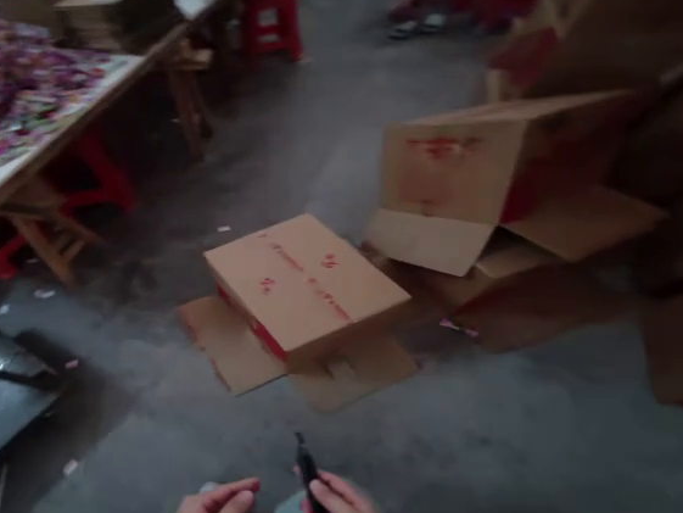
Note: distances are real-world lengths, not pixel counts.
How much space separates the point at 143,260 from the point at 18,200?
0.56m

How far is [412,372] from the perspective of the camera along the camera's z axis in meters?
1.29

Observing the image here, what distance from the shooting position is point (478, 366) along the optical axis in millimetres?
1355

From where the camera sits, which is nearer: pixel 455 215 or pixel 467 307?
pixel 455 215

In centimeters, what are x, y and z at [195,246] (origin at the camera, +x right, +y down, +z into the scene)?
(-57.2, -5.7, 144.4)

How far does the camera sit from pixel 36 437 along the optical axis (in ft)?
3.05

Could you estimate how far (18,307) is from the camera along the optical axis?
3.930 feet

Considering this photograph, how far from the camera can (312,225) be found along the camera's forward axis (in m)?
1.18

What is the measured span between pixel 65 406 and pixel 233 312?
71.1cm

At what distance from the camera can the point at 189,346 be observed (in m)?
1.18

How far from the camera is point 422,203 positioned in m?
1.23

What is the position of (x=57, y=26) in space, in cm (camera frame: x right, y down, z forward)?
(-94.0, -104.3, 115.9)

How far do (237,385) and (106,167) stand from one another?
131.1 cm

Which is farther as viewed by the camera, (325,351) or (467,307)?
(467,307)

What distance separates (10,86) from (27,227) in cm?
54.5

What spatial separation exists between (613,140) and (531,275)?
483 millimetres

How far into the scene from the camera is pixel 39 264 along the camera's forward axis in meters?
1.36

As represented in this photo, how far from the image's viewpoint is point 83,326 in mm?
1187

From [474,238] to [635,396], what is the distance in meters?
0.82

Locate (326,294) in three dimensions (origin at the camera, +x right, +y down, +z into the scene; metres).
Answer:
(-0.044, 0.133, 1.038)
